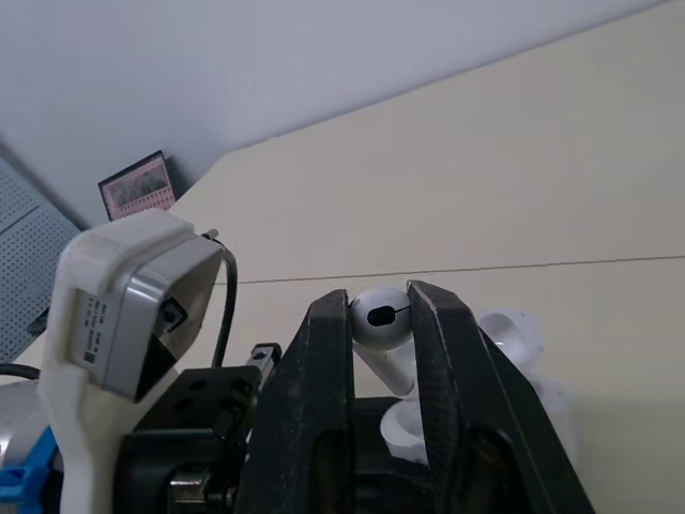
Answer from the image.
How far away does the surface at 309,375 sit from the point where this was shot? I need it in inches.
3 in

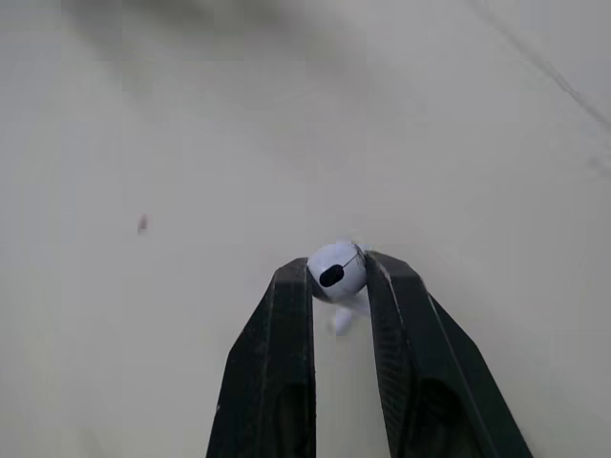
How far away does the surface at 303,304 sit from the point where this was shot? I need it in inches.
3 in

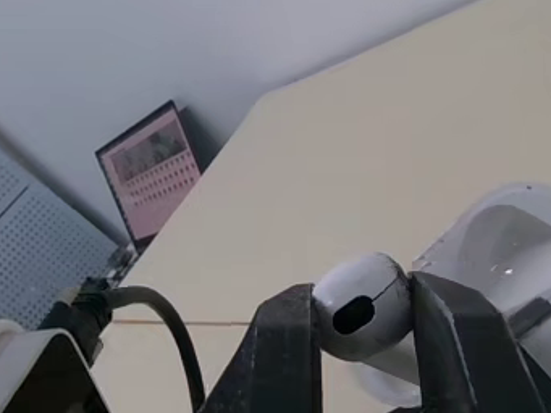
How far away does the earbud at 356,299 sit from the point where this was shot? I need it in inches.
4 in

